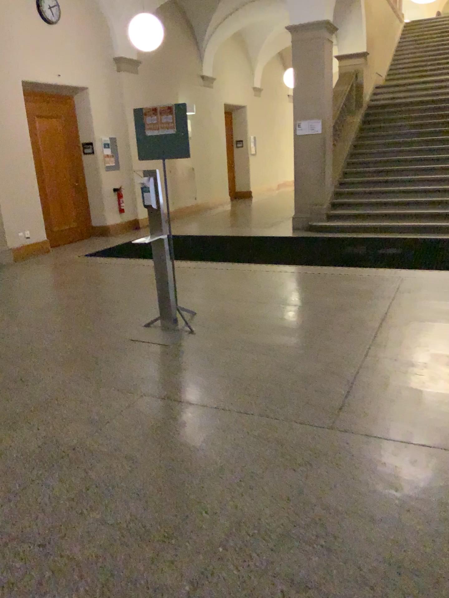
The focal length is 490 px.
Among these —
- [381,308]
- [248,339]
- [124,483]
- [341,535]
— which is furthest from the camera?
[381,308]

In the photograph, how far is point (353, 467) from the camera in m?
2.28

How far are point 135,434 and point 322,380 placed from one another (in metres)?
1.22

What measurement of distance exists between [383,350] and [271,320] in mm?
1052

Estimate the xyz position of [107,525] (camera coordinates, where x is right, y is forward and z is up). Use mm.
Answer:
(-474, 2023, -955)

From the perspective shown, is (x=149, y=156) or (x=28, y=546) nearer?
(x=28, y=546)

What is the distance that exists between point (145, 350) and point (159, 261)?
745mm

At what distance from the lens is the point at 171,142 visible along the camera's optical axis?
12.8 feet

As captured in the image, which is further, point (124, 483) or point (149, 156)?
point (149, 156)

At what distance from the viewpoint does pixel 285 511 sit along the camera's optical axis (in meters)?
2.03

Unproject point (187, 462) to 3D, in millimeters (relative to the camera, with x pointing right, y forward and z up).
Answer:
(-177, 2400, -826)

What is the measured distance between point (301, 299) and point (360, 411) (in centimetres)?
212

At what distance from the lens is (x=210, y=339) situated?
12.9 ft

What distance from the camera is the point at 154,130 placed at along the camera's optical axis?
389 cm

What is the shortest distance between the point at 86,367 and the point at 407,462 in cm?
226

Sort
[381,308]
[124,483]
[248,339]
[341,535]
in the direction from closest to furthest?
[341,535] < [124,483] < [248,339] < [381,308]

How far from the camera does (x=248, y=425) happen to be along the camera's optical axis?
8.84 feet

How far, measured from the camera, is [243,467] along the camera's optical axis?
234cm

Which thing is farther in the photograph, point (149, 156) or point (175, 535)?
point (149, 156)

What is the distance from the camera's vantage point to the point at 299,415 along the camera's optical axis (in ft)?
9.04

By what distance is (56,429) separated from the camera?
2.77 meters

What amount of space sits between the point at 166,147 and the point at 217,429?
2.30 meters

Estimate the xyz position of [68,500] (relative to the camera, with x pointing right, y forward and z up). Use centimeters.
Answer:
(-69, 219, -92)
